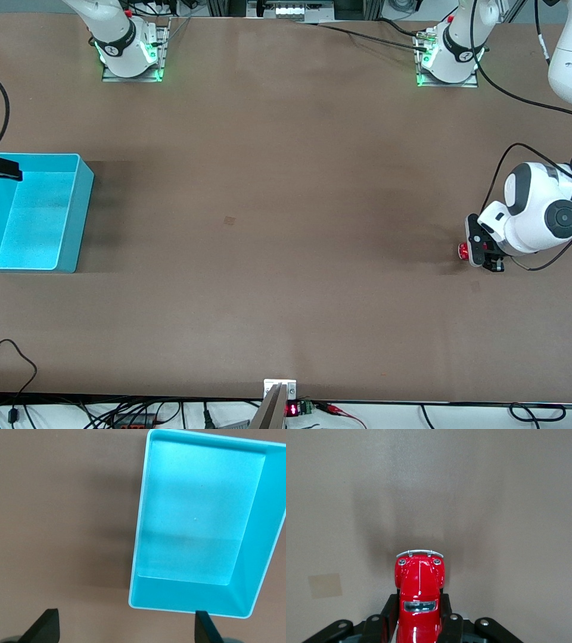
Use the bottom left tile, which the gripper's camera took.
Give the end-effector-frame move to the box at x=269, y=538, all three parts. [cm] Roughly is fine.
23 cm right; 2 cm up; 24 cm forward.
